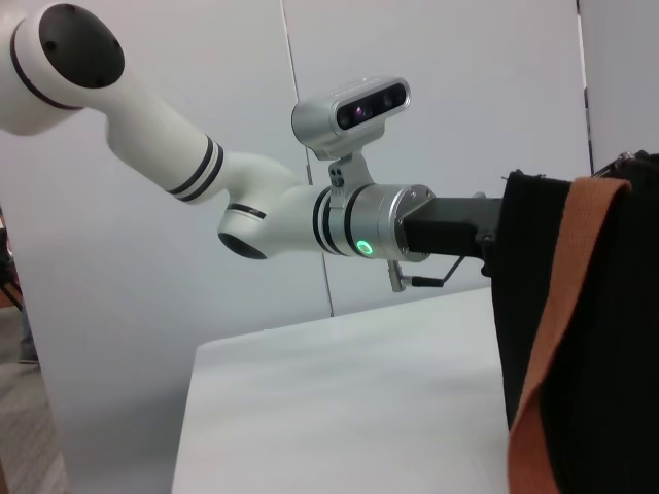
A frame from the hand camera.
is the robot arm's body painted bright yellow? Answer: no, it's white
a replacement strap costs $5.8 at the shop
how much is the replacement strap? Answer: $5.8
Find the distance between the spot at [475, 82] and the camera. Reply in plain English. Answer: Maybe 34.5 in.
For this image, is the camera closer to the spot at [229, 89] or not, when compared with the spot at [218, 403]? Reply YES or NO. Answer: NO
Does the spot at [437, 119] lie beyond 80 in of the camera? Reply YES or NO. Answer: NO
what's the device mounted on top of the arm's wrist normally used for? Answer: capturing images or depth
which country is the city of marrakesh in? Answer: morocco
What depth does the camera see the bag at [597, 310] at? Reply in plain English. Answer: I'd estimate 11.1 in.
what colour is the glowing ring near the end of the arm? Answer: the glowing ring is green.
